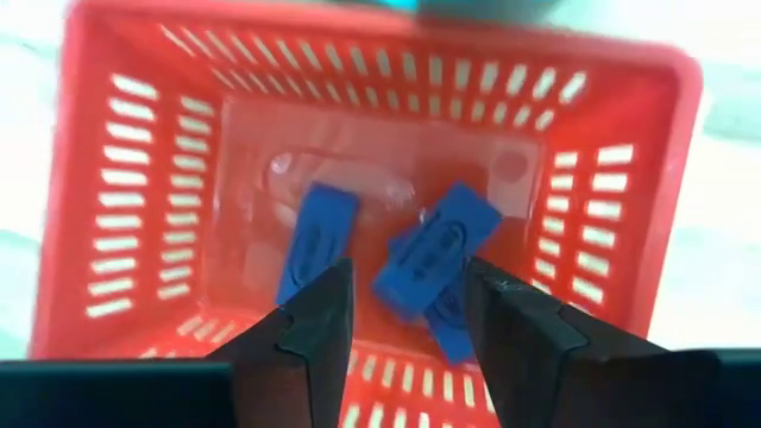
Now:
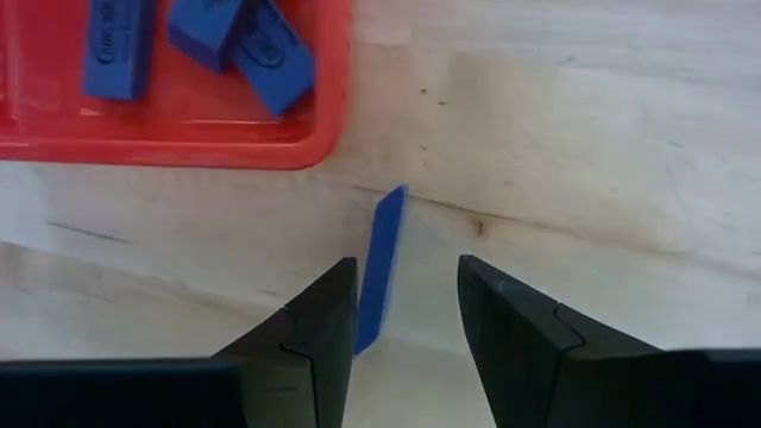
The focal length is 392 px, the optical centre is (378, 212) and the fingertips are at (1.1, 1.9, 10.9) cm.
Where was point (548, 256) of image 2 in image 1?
out of view
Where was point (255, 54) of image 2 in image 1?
[442, 311]
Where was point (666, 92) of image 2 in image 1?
out of view
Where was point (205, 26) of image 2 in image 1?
[410, 295]
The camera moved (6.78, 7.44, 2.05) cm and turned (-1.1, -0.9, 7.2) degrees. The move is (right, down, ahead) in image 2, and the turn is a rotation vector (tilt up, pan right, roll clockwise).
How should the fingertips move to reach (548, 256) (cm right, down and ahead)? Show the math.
In image 1: out of view, so can't triangulate
Estimated depth ≈ 11.6 cm
Right of the camera = (x - centre x) × depth / focal length = (548 - 378) × 11.6 / 392 = 5.0 cm
Down from the camera = (y - centre y) × depth / focal length = (256 - 212) × 11.6 / 392 = 1.3 cm
From the fingertips = (right, down, depth) - fingertips = (5.0, 1.3, 11.6) - (1.1, 1.9, 10.9) = (3.9, -0.6, 0.7) cm
Between the fingers? maybe
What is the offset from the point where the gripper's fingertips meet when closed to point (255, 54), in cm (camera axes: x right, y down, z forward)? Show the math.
In image 1: (442, 311)
Lens distortion: small
With the camera's turn undone = (442, 311) rotated by (1.1, 0.9, -7.2) degrees = (459, 294)
Parallax in y = 294 - 54 = 240 px
Pixels from centre = 294 - 212 = 82 px
Depth = (focal length × move down - pixels from centre × move ahead) / parallax = (392 × 7.44 - 82 × 2.05) / 240 = (2916.48 - 168.1) / 240 = 2748.38 / 240 = 11.5 cm
Right of the camera = (x - centre x) × depth / focal length = (255 - 378) × 11.5 / 392 = -3.6 cm
Down from the camera = (y - centre y) × depth / focal length = (54 - 212) × 11.5 / 392 = -4.6 cm
From the fingertips = (right, down, depth) - fingertips = (-3.6, -4.6, 11.5) - (1.1, 1.9, 10.9) = (-4.7, -6.5, 0.6) cm
Between the fingers? no
